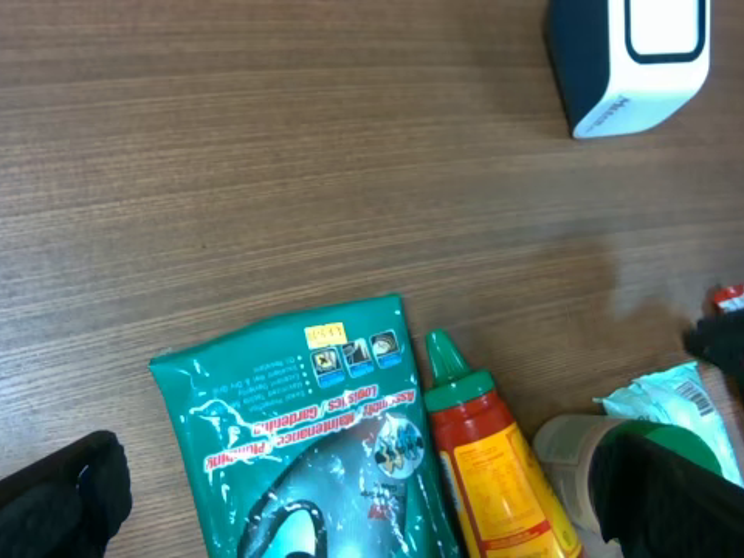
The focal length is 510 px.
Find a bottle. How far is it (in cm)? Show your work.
Location: (510, 512)
Opposite edges: (445, 475), (522, 435)
Apparent size = sqrt((522 - 445)^2 + (475 - 435)^2) = 87 px
Physical size: about 4.7 cm
Depth = focal length * physical size / apparent size = 510 * 4.7 / 87 = 27.6 cm
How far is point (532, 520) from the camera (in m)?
0.252
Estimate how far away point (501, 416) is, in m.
0.272
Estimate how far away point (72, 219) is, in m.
0.267
